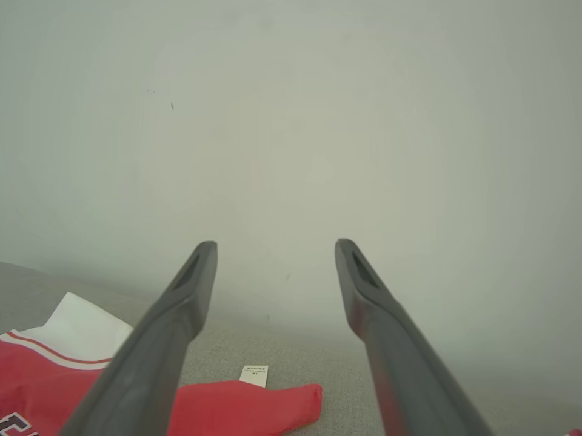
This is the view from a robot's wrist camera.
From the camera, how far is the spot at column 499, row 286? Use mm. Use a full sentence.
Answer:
The depth at the spot at column 499, row 286 is 379mm.
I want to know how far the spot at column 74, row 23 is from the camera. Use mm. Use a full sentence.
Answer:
The image puts the spot at column 74, row 23 at a depth of 428mm.
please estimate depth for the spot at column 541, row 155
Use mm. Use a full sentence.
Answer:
In camera coordinates, the spot at column 541, row 155 has a depth of 325mm.
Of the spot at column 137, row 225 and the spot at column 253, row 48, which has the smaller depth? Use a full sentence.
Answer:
Between the spot at column 137, row 225 and the spot at column 253, row 48, the one more in the foreground is the spot at column 253, row 48.
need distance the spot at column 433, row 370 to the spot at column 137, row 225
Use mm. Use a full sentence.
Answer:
The spot at column 433, row 370 and the spot at column 137, row 225 sit about 536mm from each other.
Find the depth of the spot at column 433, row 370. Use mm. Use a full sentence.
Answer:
The camera sees the spot at column 433, row 370 at a depth of 61mm.
